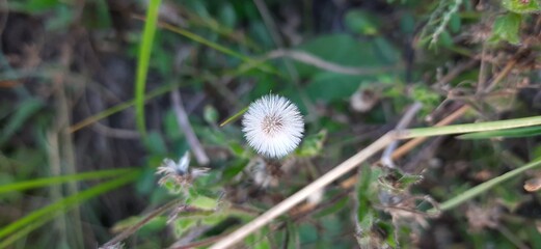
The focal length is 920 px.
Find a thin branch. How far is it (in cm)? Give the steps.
Pixel: (323, 62)
Opposite edges: (268, 53), (394, 68)
Size in the image = sqrt((394 - 268)^2 + (68 - 53)^2) = 127 px
Actual size ≈ 5.3 cm
Depth = focal length * actual size / size in the image = 920 * 5.3 / 127 = 38.4 cm
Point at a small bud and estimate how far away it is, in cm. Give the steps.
Pixel: (180, 171)
Opposite edges: (156, 172), (209, 169)
Size in the image = sqrt((209 - 156)^2 + (172 - 169)^2) = 53 px
Actual size ≈ 1.8 cm
Depth = focal length * actual size / size in the image = 920 * 1.8 / 53 = 31.2 cm
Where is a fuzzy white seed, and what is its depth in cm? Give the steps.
Pixel: (273, 126)
Opposite edges: (257, 100), (290, 151)
Size in the image = sqrt((290 - 257)^2 + (151 - 100)^2) = 61 px
Actual size ≈ 1.9 cm
Depth = focal length * actual size / size in the image = 920 * 1.9 / 61 = 28.7 cm
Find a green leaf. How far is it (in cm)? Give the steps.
Pixel: (344, 53)
Opposite edges: (297, 49), (398, 53)
Size in the image = sqrt((398 - 297)^2 + (53 - 49)^2) = 101 px
Actual size ≈ 4.2 cm
Depth = focal length * actual size / size in the image = 920 * 4.2 / 101 = 38.3 cm
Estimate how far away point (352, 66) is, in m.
0.382
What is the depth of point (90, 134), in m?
0.426
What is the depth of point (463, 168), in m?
0.354
